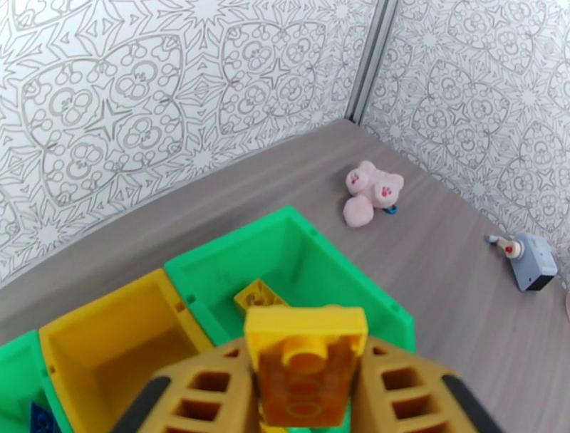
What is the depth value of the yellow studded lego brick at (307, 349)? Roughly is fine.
Approximately 7 centimeters.

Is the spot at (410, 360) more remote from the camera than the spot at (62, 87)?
No

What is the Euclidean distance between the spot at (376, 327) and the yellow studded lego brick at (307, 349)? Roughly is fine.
Looks like 17 centimeters.

